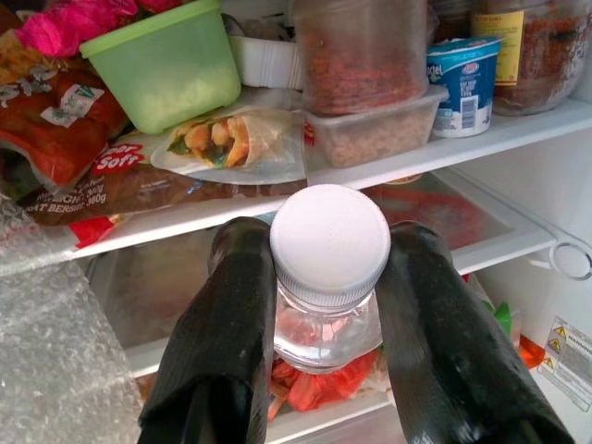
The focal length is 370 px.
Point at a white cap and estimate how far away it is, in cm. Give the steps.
Location: (329, 231)
Opposite edges: (330, 185), (330, 310)
Apparent span = 310 − 185 = 125 px
Real span ≈ 3.1 cm
Depth = focal length × real span ÷ apparent span = 370 × 3.1 ÷ 125 = 9.2 cm
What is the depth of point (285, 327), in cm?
11.9
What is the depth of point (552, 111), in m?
0.37
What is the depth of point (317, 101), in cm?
32.4
